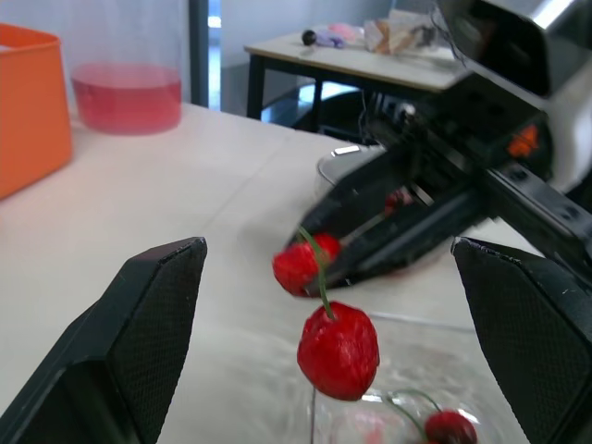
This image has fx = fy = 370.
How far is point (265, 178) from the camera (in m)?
0.506
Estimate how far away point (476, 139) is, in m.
0.131
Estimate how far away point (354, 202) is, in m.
0.143
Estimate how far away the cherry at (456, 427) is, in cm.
22.7
